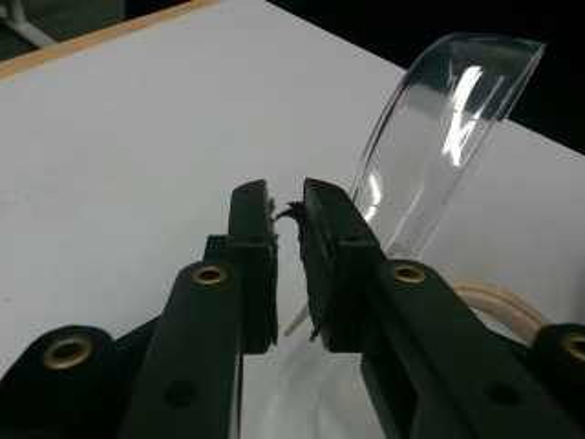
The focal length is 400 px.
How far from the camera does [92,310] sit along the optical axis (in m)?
0.210

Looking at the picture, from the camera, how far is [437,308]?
66 mm

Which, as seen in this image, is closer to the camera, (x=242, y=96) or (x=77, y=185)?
(x=77, y=185)

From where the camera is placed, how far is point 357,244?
0.081 metres

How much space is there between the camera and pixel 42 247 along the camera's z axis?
0.739ft

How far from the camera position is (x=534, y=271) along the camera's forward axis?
0.316 meters

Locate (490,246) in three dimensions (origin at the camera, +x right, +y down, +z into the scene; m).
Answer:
(0.153, 0.021, 0.322)

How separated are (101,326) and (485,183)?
0.332 metres

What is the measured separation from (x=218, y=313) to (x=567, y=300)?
32.5 centimetres

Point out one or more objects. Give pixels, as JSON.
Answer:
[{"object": "lid", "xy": [454, 128]}]

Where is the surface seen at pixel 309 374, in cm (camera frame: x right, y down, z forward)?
(0.9, 8.7, 22.3)

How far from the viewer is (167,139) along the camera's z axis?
0.312 m

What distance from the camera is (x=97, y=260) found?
9.04 inches

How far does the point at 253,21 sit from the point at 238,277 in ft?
1.586

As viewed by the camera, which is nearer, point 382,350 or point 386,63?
point 382,350

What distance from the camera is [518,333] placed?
168 millimetres

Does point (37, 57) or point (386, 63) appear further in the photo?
point (386, 63)
